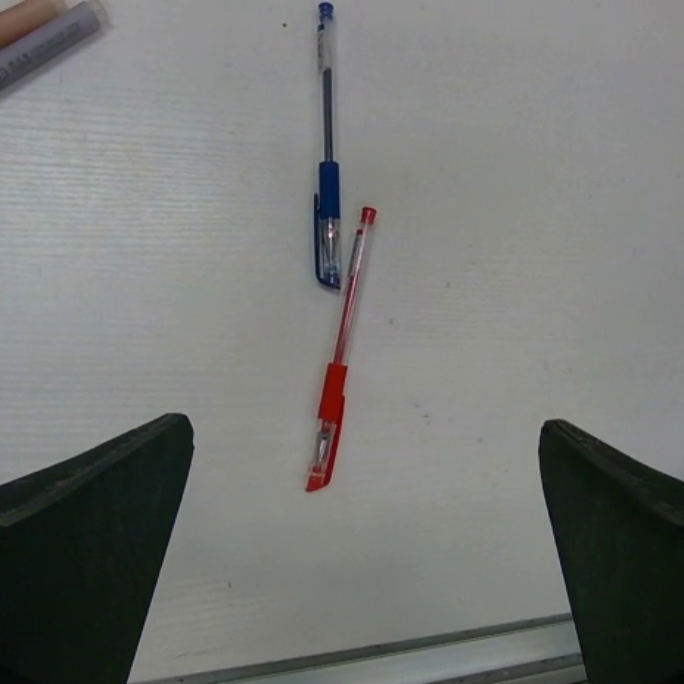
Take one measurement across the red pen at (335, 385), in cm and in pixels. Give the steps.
Physical size: about 14.8 cm
Edges: (318, 490), (365, 206)
Size in pixels = sqrt((365 - 318)^2 + (490 - 206)^2) = 288 px
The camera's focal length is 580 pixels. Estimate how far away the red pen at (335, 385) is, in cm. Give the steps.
Distance = focal length * physical size / size in pixels = 580 * 14.8 / 288 = 29.8 cm
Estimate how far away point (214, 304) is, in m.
0.281
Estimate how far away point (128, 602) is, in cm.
11.5
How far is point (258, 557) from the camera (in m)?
0.285
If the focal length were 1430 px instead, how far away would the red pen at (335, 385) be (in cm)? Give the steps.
Distance = focal length * physical size / size in pixels = 1430 * 14.8 / 288 = 73.5 cm
